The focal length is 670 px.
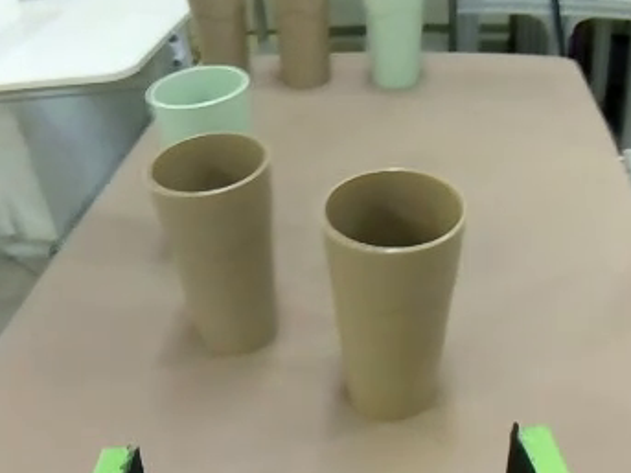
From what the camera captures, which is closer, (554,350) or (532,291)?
(554,350)

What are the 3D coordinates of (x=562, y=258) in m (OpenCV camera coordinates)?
(0.230, 0.019, 0.595)

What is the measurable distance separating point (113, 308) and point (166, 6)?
1028mm

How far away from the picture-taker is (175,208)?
1.428 ft

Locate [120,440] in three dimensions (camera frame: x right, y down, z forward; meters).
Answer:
(-0.142, 0.151, 0.462)

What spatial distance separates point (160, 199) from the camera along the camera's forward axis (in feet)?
1.434

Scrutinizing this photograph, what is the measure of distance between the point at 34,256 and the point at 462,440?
6.882ft

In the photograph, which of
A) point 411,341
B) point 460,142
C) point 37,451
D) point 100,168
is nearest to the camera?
point 411,341

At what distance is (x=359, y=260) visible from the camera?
14.67 inches

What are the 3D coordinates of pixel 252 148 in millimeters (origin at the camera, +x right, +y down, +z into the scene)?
(-45, -64, 480)

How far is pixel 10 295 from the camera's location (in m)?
2.069

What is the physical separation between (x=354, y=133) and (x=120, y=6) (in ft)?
3.046

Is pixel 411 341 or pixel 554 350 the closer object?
pixel 411 341

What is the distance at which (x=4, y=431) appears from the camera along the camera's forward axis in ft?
1.548

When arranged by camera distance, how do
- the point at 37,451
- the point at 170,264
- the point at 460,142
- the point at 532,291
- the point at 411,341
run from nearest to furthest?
the point at 411,341
the point at 37,451
the point at 532,291
the point at 170,264
the point at 460,142

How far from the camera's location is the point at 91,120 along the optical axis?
2412mm

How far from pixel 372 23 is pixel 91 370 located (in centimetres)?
58.9

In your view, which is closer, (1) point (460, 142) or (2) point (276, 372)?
(2) point (276, 372)

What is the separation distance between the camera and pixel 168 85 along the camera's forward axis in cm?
58.8

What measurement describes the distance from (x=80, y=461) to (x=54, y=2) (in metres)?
1.495

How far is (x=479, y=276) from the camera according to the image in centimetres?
58.6

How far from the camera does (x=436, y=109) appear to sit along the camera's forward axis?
85.7 cm

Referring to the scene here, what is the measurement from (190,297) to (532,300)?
11.34 inches
